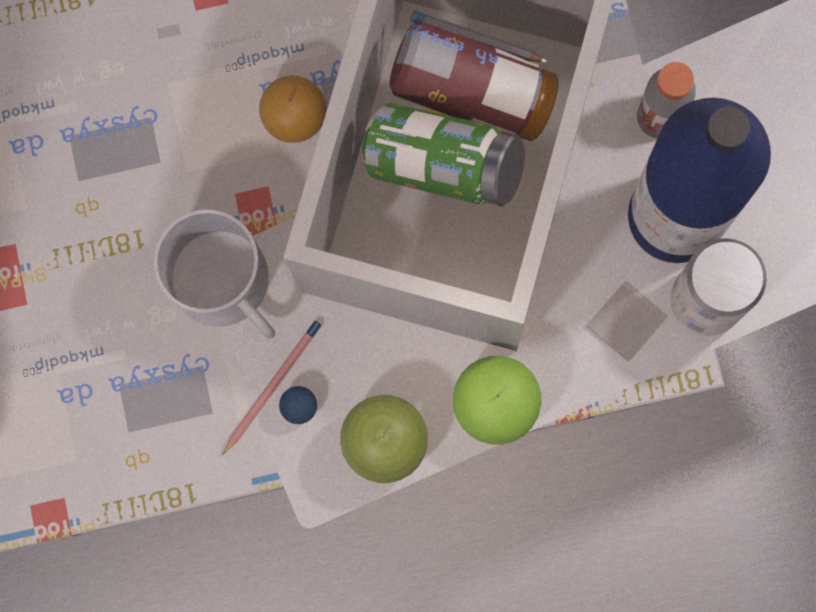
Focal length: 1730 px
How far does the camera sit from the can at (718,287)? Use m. 1.43
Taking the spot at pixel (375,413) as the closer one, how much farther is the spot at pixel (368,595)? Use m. 0.72
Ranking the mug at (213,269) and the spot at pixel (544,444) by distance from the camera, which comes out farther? spot at pixel (544,444)
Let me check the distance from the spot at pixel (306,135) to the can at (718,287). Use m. 0.39
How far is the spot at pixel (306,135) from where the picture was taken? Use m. 1.55
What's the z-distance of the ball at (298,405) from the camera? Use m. 1.51
